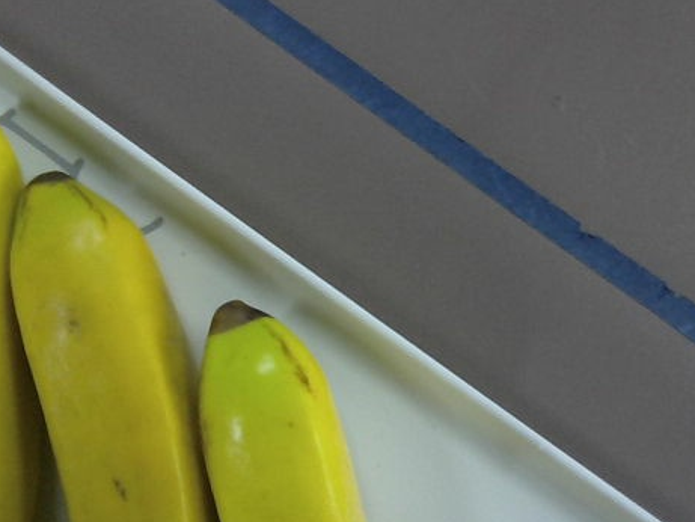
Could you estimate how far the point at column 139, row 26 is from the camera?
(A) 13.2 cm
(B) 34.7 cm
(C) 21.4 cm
C

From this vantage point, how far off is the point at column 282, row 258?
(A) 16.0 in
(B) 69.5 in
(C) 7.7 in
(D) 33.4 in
C

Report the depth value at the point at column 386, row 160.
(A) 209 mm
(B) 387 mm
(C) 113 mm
A

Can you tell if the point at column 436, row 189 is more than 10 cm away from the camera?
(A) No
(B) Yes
B

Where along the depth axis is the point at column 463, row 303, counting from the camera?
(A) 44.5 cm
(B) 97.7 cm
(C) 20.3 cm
C

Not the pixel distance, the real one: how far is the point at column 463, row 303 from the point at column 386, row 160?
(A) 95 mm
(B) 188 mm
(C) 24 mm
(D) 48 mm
D

